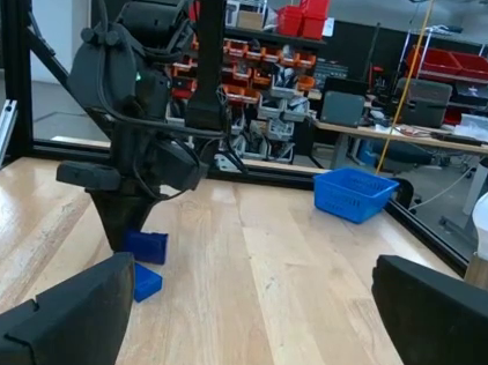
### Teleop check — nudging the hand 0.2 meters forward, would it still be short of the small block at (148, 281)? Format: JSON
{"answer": true}

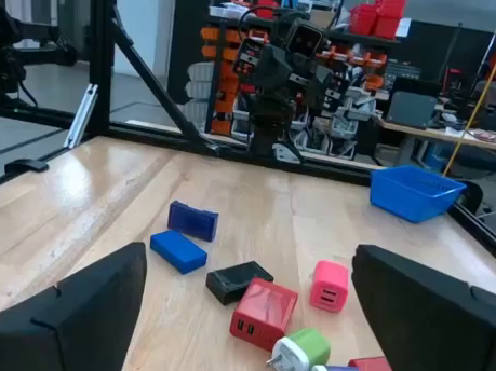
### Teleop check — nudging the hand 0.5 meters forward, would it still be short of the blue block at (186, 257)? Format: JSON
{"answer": false}

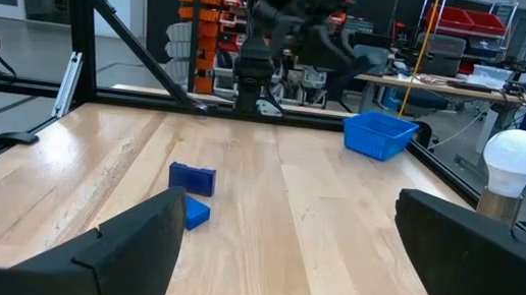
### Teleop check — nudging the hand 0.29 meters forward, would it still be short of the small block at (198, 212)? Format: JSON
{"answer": false}

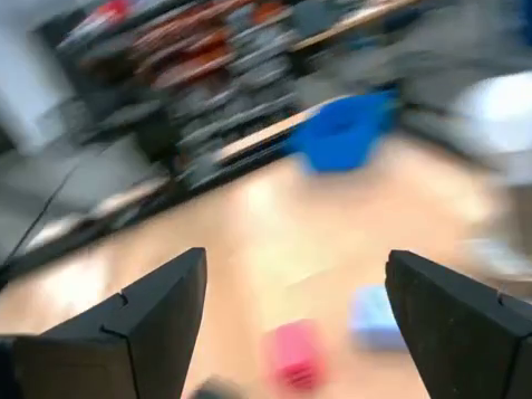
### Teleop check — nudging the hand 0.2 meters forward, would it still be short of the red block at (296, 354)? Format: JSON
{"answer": false}

